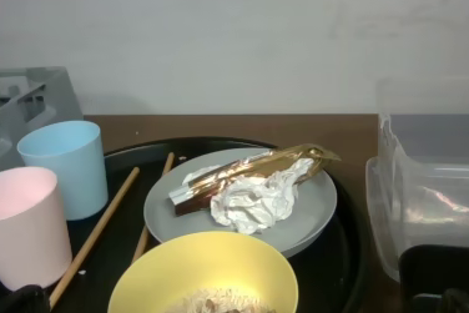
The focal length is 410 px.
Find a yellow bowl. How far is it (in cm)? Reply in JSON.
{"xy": [206, 260], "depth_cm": 30.7}
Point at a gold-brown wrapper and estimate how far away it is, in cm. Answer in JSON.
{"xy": [191, 197], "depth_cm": 39.5}
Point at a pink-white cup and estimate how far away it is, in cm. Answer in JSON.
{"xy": [25, 261], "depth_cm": 31.4}
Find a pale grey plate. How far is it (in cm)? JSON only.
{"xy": [291, 235], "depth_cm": 37.0}
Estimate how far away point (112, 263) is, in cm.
35.7
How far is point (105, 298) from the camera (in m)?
0.323
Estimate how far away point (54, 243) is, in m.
0.328
